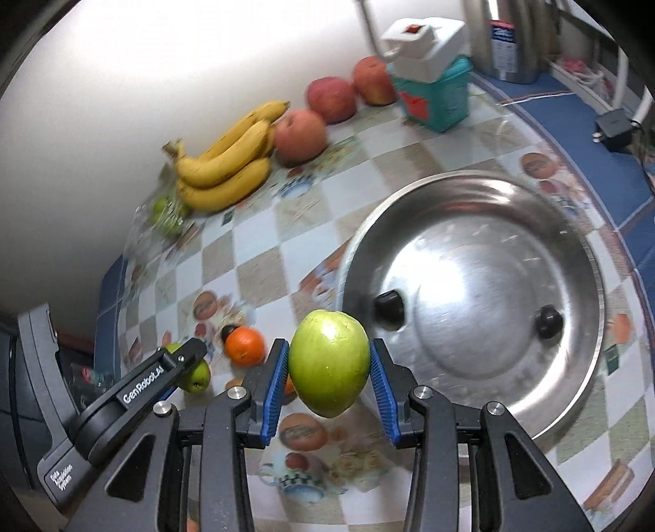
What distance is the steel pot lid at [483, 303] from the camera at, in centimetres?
17.8 centimetres
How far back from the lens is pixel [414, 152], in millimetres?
248 millimetres
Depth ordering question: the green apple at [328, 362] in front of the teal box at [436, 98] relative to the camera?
Yes
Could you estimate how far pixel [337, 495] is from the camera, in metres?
0.169 metres
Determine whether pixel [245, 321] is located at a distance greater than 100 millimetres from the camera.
Yes
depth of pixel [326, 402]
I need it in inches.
4.0 inches
